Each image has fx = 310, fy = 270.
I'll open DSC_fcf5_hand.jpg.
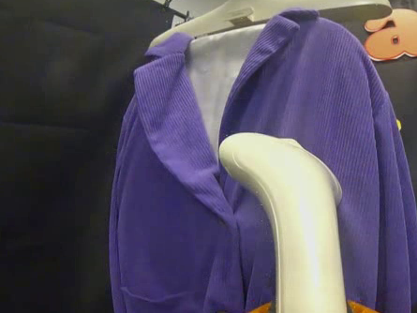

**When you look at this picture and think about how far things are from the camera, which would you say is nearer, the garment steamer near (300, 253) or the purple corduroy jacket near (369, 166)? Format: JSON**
{"estimate": "garment steamer"}

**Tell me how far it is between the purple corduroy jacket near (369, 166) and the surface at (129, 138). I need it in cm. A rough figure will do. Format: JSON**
{"estimate_cm": 30}

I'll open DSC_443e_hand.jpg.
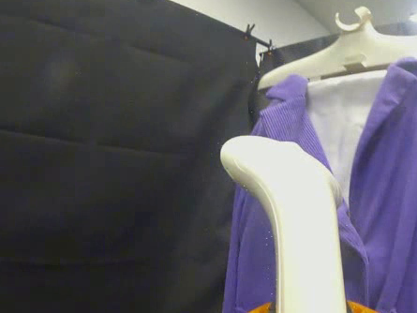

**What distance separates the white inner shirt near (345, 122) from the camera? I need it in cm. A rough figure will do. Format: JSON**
{"estimate_cm": 38}

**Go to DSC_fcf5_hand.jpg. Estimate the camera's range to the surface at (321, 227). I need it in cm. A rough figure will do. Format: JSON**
{"estimate_cm": 13}

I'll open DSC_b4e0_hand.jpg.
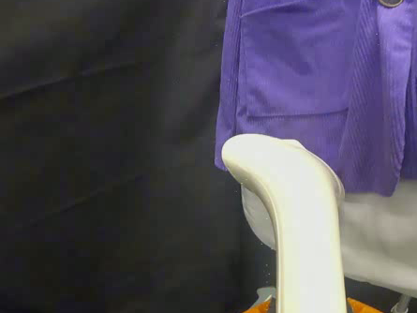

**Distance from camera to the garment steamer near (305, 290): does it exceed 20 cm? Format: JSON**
{"estimate": false}

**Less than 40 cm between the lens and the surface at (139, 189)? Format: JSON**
{"estimate": false}

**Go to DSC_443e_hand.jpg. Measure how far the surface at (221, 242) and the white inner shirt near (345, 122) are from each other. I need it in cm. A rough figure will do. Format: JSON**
{"estimate_cm": 76}

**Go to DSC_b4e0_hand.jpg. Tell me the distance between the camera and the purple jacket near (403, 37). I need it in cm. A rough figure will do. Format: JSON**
{"estimate_cm": 18}

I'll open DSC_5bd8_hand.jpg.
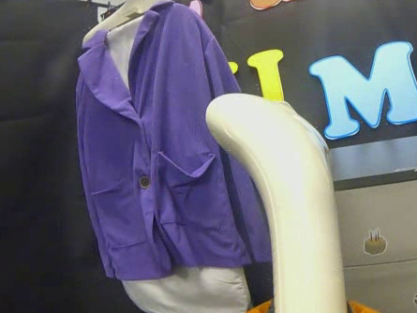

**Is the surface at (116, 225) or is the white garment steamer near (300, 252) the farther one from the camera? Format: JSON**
{"estimate": "surface at (116, 225)"}

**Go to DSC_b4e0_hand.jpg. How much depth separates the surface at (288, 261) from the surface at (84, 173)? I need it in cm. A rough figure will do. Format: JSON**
{"estimate_cm": 71}

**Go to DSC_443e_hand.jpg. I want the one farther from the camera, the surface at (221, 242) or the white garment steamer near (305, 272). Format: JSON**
{"estimate": "surface at (221, 242)"}

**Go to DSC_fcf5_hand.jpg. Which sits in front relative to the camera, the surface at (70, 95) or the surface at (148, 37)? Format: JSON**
{"estimate": "surface at (70, 95)"}

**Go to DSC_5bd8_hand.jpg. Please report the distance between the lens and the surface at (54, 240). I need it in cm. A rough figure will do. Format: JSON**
{"estimate_cm": 102}

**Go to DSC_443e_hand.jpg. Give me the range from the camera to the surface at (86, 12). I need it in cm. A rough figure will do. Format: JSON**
{"estimate_cm": 89}

